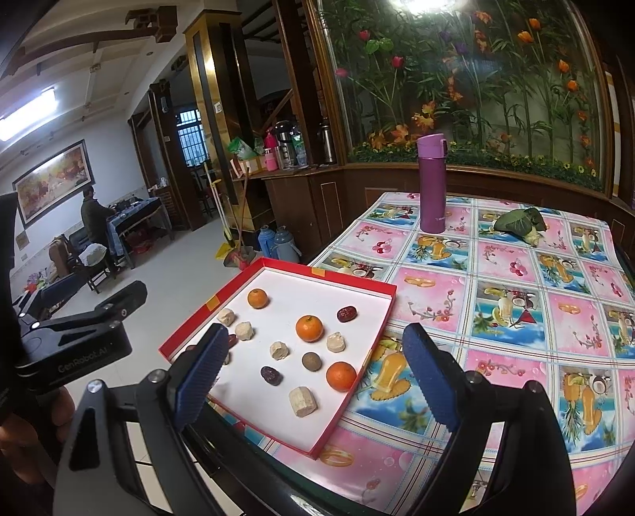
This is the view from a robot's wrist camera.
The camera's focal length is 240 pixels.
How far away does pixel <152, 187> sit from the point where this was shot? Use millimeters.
approx. 3796mm

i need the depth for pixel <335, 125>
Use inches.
approx. 55.6in

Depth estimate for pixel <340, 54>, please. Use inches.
approx. 45.6in

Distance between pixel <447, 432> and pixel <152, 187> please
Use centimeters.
approx. 512.2cm

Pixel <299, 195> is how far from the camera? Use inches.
approx. 66.2in

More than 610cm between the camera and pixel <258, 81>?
nope

